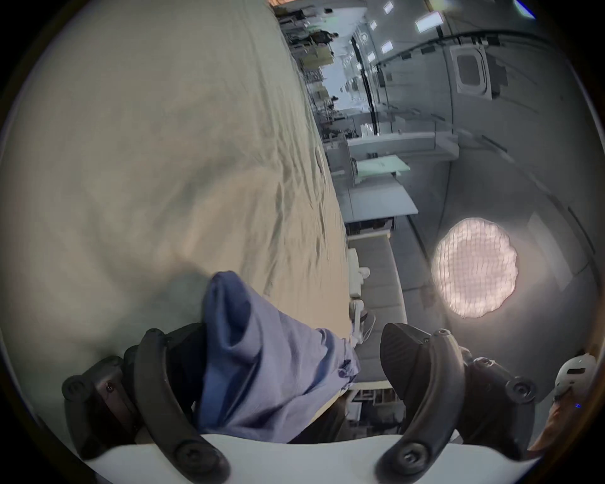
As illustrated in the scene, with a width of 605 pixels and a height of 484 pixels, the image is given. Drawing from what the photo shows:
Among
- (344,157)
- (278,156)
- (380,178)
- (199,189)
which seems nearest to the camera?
(199,189)

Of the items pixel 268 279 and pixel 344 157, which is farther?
pixel 344 157

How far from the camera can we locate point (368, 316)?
0.921 m

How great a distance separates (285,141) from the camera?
32.3cm

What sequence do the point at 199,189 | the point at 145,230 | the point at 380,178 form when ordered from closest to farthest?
the point at 145,230
the point at 199,189
the point at 380,178

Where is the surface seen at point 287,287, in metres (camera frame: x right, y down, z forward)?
(-0.022, 0.063, 0.247)

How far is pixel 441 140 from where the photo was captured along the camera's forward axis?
350.5cm

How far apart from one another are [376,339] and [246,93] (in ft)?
3.904

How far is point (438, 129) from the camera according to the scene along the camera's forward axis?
4370 millimetres

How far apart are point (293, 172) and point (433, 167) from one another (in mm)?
7925

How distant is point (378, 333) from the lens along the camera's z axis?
0.931 meters

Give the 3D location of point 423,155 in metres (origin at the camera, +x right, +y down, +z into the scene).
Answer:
(4.322, -3.148, 4.964)

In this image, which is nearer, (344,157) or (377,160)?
(344,157)

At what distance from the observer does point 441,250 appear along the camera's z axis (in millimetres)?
1307

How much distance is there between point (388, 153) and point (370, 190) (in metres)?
2.817

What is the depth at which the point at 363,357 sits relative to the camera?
0.868m

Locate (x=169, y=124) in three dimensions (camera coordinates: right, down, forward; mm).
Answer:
(-91, -81, 82)

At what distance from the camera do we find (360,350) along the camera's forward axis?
35.62 inches

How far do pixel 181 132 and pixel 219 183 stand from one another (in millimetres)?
54

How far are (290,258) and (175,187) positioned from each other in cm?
20.2

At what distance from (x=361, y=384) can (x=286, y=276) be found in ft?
3.287

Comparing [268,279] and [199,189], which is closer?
[199,189]

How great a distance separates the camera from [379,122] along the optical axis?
17.592ft
